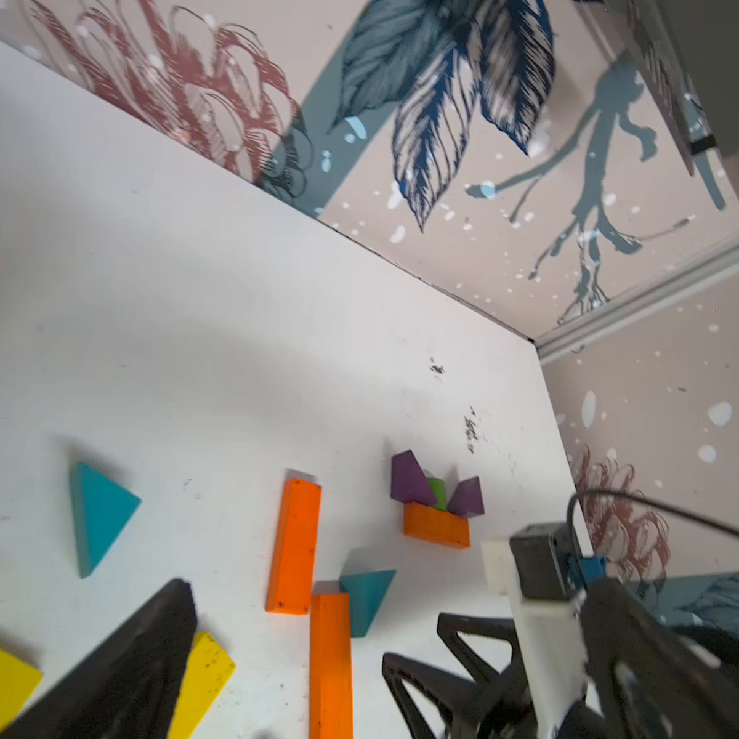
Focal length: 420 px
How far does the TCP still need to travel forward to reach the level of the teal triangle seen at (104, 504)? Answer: Approximately 0.111 m.
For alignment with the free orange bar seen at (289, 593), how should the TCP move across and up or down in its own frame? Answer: It's 0.070 m to the left and 0.185 m down.
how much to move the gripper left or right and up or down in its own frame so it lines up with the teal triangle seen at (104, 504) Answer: To line the gripper up with the teal triangle seen at (104, 504) in its own frame, it should move 0.158 m to the left and 0.083 m down.
